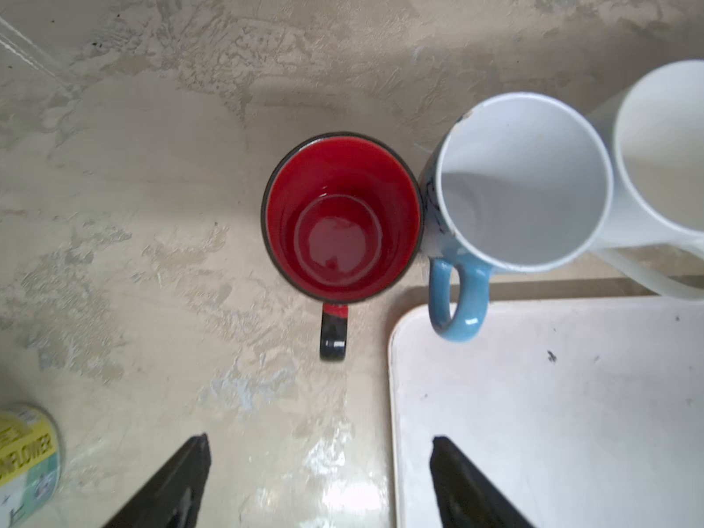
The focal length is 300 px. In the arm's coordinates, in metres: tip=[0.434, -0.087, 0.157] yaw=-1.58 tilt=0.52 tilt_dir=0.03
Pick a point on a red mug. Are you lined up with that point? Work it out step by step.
Red mug: pixel (341, 210)
Where the gripper would land: (327, 334)
Offset right in the picture ≈ 0.012 m
Offset up in the picture ≈ 0.091 m
Picture right, in the arm's axes = (cos(yaw), sin(yaw)) = (cos(-1.58), sin(-1.58)) = (-0.009, -1.000)
Picture up, in the arm's axes = (-sin(yaw), cos(yaw)) = (1.000, -0.009)
Move = offset right · picture right + offset up · picture up = 0.012 · (-0.009, -1.000) + 0.091 · (1.000, -0.009) = (0.091, -0.013) m
New position = tip + move = (0.434, -0.087) + (0.091, -0.013) = (0.525, -0.100) m
Length of the move = √(0.091² + (-0.013)²) = 0.092 m
Lined up (within 0.02 m)? 0.092 ≥ 0.02, so no
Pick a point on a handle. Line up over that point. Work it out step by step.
Handle: pixel (458, 328)
Where the gripper would land: (327, 334)
Offset right in the picture ≈ 0.067 m
Offset up in the picture ≈ 0.019 m
Picture right, in the arm's axes = (cos(yaw), sin(yaw)) = (cos(-1.58), sin(-1.58)) = (-0.009, -1.000)
Picture up, in the arm's axes = (-sin(yaw), cos(yaw)) = (1.000, -0.009)
Move = offset right · picture right + offset up · picture up = 0.067 · (-0.009, -1.000) + 0.019 · (1.000, -0.009) = (0.018, -0.067) m
New position = tip + move = (0.434, -0.087) + (0.018, -0.067) = (0.452, -0.154) m
Length of the move = √(0.018² + (-0.067)²) = 0.069 m
Lined up already (within 0.02 m)? 0.069 ≥ 0.02, so no
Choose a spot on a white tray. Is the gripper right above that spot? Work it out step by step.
White tray: pixel (614, 435)
Where the gripper would land: (327, 334)
Offset right in the picture ≈ 0.216 m
Offset up in the picture ≈ -0.070 m
Picture right, in the arm's axes = (cos(yaw), sin(yaw)) = (cos(-1.58), sin(-1.58)) = (-0.009, -1.000)
Picture up, in the arm's axes = (-sin(yaw), cos(yaw)) = (1.000, -0.009)
Move = offset right · picture right + offset up · picture up = 0.216 · (-0.009, -1.000) + (-0.070) · (1.000, -0.009) = (-0.072, -0.215) m
New position = tip + move = (0.434, -0.087) + (-0.072, -0.215) = (0.362, -0.302) m
Length of the move = √((-0.072)² + (-0.215)²) = 0.227 m
Lined up (within 0.02 m)? 0.227 ≥ 0.02, so no
